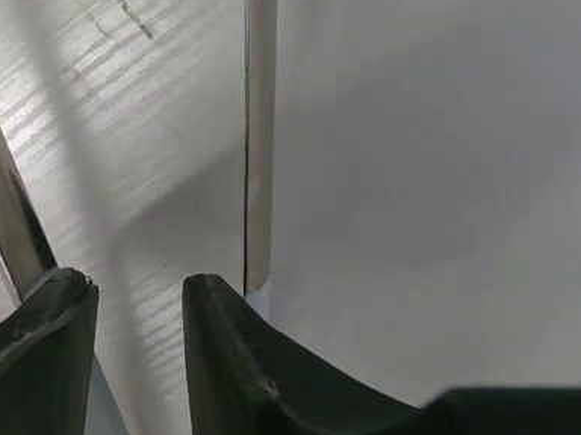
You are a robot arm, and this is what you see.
The 3D distance between the spot at pixel column 297, row 55 and the spot at pixel column 59, row 431 comes to 9.7 cm.
Along the camera's viewing axis, the spot at pixel column 336, row 177 is 16.2 cm out.
In the real scene, the spot at pixel column 336, row 177 and the spot at pixel column 431, row 38 are separated by 3.7 cm, point to point.
The camera is separated from the spot at pixel column 59, row 431 by 10.4 cm.
Along the camera's viewing axis, the spot at pixel column 161, row 32 is 15.1 cm out.
